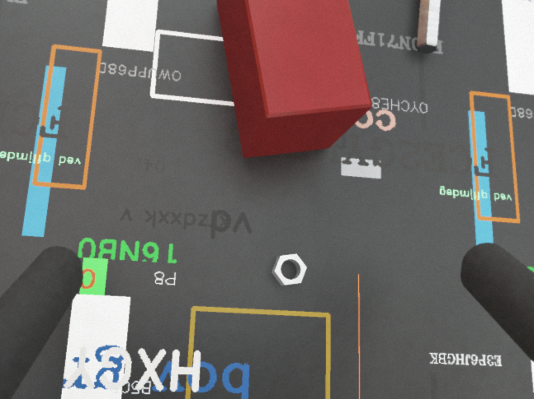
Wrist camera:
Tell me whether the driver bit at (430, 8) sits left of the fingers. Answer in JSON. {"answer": false}
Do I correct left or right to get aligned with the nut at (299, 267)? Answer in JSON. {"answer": "right"}
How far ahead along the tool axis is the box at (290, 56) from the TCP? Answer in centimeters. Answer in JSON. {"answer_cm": 2.7}
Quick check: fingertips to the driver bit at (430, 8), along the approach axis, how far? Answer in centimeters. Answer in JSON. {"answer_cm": 8.6}
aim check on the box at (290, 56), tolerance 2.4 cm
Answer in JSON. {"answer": false}
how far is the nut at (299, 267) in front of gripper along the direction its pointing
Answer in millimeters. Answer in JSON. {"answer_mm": 34}
